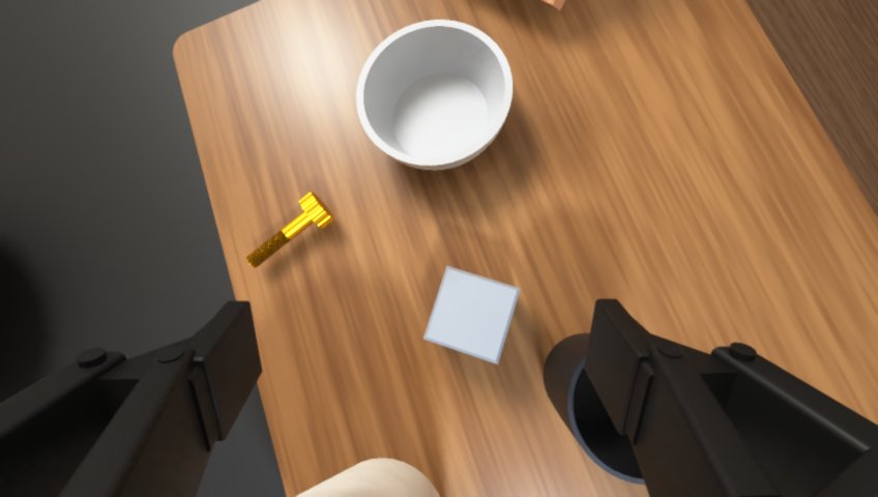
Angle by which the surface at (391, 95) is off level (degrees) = 65
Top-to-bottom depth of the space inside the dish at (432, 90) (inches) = 1.1
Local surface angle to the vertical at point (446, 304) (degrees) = 90
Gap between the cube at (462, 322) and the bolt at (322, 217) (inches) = 2.7
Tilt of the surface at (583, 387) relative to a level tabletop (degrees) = 0
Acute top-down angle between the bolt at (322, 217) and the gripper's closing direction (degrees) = 38
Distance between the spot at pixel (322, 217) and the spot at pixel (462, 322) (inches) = 3.6
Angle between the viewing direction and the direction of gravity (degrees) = 12
